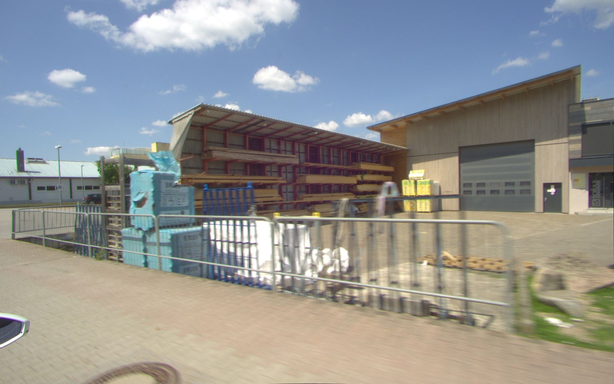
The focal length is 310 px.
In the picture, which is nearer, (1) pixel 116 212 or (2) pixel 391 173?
(1) pixel 116 212

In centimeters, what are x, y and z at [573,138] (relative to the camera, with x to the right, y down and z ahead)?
(1917, -412, 2261)

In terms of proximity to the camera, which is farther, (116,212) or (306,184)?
(306,184)

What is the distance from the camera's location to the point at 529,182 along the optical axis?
24712 millimetres

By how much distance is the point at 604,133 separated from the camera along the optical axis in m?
21.6

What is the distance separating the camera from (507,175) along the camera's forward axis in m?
25.7

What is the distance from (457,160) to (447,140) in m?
1.98

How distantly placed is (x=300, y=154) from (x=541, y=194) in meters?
18.7

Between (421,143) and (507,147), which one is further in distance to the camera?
(421,143)

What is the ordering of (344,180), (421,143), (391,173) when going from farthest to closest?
(391,173), (421,143), (344,180)

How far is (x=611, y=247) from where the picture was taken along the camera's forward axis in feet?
31.0

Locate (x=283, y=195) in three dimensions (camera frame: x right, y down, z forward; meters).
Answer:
(-1.61, -0.18, 20.86)

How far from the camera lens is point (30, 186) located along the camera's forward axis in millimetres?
47206

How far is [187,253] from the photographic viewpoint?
22.7ft

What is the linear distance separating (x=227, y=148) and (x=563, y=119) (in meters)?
24.0

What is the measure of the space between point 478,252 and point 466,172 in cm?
1988

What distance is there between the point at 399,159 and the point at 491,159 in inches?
318

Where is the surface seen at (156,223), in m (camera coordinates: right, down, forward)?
(-2.99, 0.50, 6.22)

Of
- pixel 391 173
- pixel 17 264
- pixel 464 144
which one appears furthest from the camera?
pixel 391 173

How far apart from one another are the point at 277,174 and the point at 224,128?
473 cm

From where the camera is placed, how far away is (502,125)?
25.5 meters

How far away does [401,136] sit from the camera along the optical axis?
31.1m

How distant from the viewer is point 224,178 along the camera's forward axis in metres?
16.4
